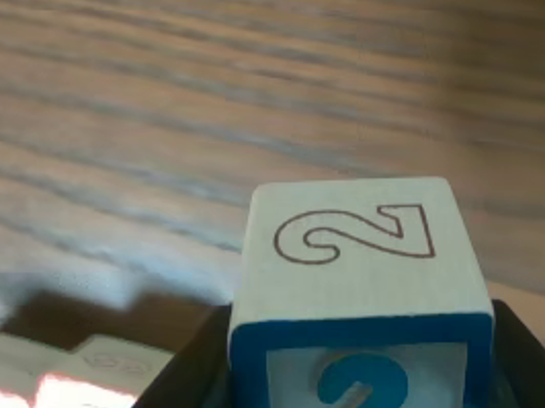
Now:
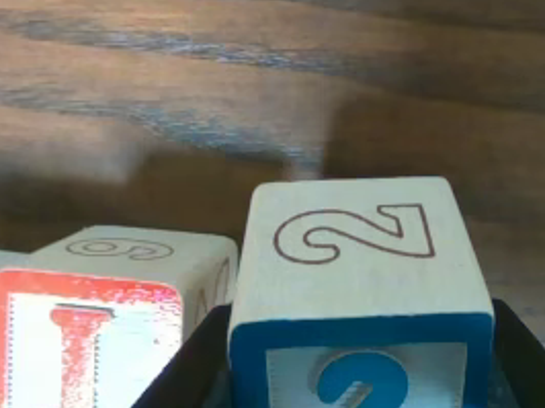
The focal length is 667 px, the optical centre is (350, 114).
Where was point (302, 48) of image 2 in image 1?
hidden
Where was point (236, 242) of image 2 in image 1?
hidden
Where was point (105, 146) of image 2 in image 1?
[114, 282]
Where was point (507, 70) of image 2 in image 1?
hidden
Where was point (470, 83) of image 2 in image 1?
hidden
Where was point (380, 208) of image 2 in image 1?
moved
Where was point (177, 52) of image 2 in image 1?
[172, 227]
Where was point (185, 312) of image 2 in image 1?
out of view
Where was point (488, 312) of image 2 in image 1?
on the gripper
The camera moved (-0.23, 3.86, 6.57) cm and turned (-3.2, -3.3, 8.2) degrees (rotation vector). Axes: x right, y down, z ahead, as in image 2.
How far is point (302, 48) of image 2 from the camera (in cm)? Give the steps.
Same point in image 1: hidden, so can't triangulate
Estimated depth ≈ 12.1 cm
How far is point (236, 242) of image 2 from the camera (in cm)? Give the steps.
Same point in image 1: hidden, so can't triangulate
Estimated depth ≈ 12.4 cm
